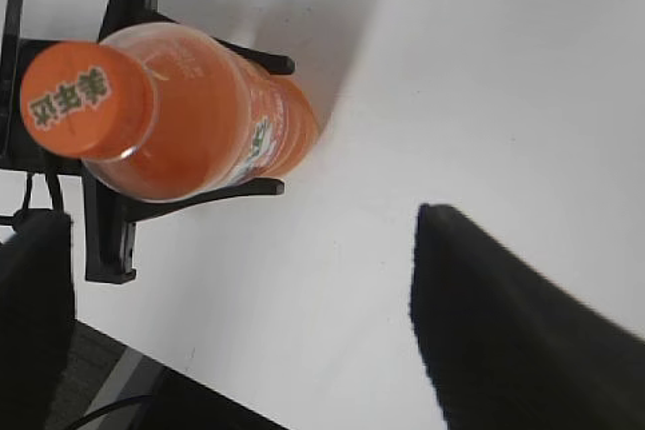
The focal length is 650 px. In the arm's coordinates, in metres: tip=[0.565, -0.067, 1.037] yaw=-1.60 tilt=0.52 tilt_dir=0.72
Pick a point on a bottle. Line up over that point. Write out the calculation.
Bottle: at (235, 124)
Where the gripper would land: (407, 140)
Error right in the image ≈ -0.039 m
Error up in the image ≈ 0.018 m
Image right, in the arm's axes = (cos(yaw), sin(yaw)) = (cos(-1.60), sin(-1.60)) = (-0.029, -1.000)
Image up, in the arm's axes = (-sin(yaw), cos(yaw)) = (1.000, -0.029)
Move = error right × image right + error up × image up = -0.039 × (-0.029, -1.000) + 0.018 × (1.000, -0.029) = (0.019, 0.038) m
Goal = tip + move = (0.565, -0.067) + (0.019, 0.038) = (0.584, -0.029) m
Distance to move = √(0.019² + 0.038²) = 0.042 m
Lined up before the move (within 0.02 m)? 0.042 ≥ 0.02, so no
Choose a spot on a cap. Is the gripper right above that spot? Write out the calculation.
Cap: at (86, 103)
Where the gripper would land: (407, 140)
Error right in the image ≈ -0.057 m
Error up in the image ≈ 0.026 m
Image right, in the arm's axes = (cos(yaw), sin(yaw)) = (cos(-1.60), sin(-1.60)) = (-0.029, -1.000)
Image up, in the arm's axes = (-sin(yaw), cos(yaw)) = (1.000, -0.029)
Move = error right × image right + error up × image up = -0.057 × (-0.029, -1.000) + 0.026 × (1.000, -0.029) = (0.028, 0.056) m
Goal = tip + move = (0.565, -0.067) + (0.028, 0.056) = (0.593, -0.011) m
Distance to move = √(0.028² + 0.056²) = 0.063 m
Lined up (within 0.02 m)? 0.063 ≥ 0.02, so no
